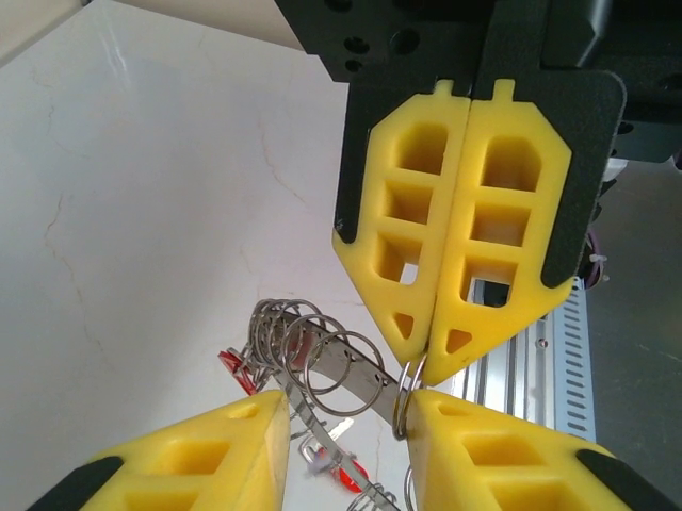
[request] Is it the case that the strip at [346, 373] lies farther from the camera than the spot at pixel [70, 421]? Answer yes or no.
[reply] no
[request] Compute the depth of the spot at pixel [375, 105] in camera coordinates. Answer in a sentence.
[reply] In camera coordinates, the spot at pixel [375, 105] has a depth of 89mm.
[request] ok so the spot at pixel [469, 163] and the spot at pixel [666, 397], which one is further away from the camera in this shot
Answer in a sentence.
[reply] Between the spot at pixel [469, 163] and the spot at pixel [666, 397], the more distant from the lens is the spot at pixel [666, 397].
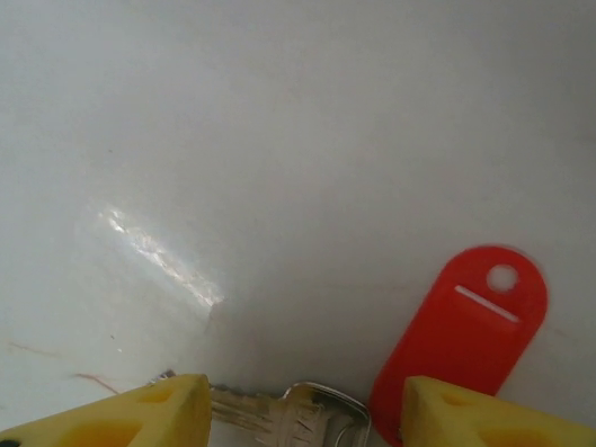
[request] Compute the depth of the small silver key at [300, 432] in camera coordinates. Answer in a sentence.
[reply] In camera coordinates, the small silver key at [300, 432] has a depth of 98mm.
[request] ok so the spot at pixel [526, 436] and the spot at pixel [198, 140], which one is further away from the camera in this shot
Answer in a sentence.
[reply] Between the spot at pixel [526, 436] and the spot at pixel [198, 140], the more distant from the lens is the spot at pixel [198, 140].
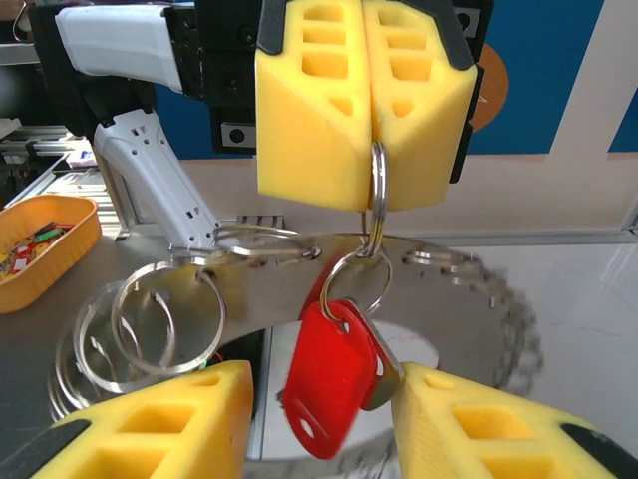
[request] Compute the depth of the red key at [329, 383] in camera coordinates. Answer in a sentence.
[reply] In camera coordinates, the red key at [329, 383] has a depth of 89mm.
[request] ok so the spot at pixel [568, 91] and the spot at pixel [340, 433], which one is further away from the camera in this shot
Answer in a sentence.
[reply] Between the spot at pixel [568, 91] and the spot at pixel [340, 433], the more distant from the lens is the spot at pixel [568, 91].
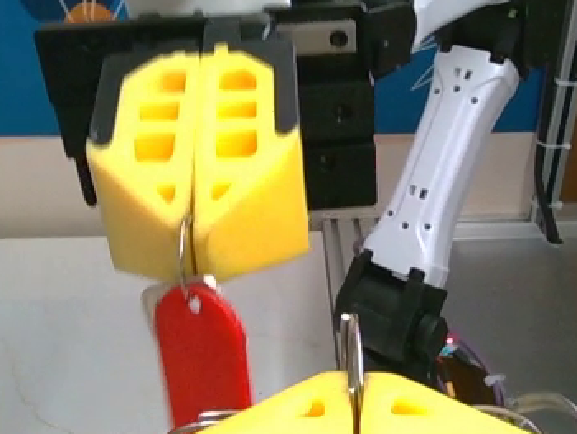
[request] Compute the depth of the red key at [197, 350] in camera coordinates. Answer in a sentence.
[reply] In camera coordinates, the red key at [197, 350] has a depth of 143mm.
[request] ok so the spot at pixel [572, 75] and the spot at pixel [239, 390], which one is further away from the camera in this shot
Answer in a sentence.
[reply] Between the spot at pixel [572, 75] and the spot at pixel [239, 390], the more distant from the lens is the spot at pixel [572, 75].
